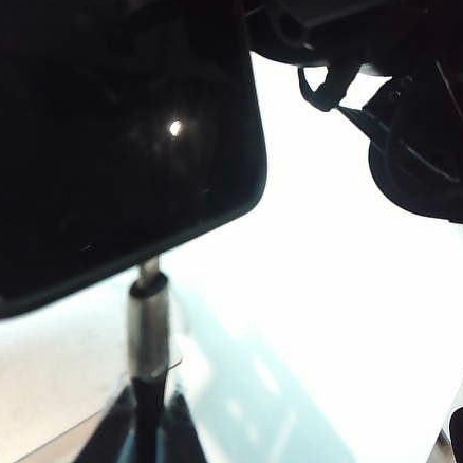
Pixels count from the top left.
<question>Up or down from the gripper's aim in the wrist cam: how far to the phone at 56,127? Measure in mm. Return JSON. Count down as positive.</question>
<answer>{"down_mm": -57}</answer>
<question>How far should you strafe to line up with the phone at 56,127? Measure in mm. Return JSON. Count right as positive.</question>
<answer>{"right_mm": -10}</answer>
